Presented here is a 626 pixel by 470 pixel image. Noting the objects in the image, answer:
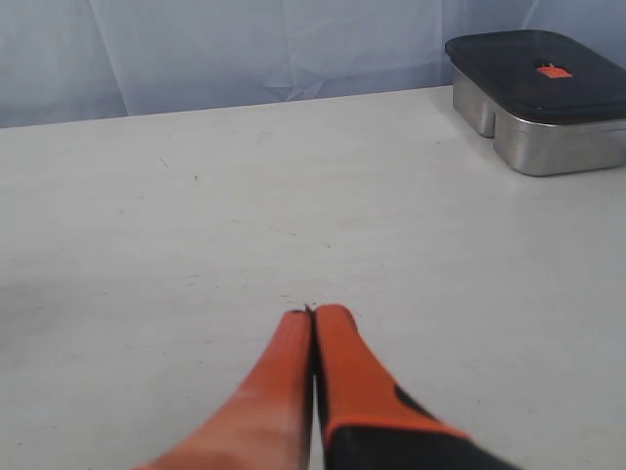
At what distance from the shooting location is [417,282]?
0.37 metres

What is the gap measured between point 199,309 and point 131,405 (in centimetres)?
8.1

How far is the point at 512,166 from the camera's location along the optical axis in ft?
1.59

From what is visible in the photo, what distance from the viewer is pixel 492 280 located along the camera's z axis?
0.36 metres

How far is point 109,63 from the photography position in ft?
2.09

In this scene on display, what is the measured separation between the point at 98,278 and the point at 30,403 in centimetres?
11.1

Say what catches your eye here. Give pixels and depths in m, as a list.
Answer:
- dark lid [537, 99]: 0.449 m

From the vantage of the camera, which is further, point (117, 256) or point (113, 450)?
point (117, 256)

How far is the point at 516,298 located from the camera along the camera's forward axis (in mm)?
351

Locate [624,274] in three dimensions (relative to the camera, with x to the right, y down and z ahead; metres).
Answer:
(0.236, 0.045, 0.368)

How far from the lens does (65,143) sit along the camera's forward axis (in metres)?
0.58

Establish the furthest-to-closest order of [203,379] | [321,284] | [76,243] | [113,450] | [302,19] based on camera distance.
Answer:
[302,19], [76,243], [321,284], [203,379], [113,450]

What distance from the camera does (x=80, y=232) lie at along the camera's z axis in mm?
432

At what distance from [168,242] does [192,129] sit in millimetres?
223

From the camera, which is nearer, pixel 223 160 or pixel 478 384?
pixel 478 384

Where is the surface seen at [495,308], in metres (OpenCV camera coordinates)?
(0.130, 0.066, 0.343)

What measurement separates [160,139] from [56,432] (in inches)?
14.67

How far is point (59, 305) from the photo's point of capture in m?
0.36
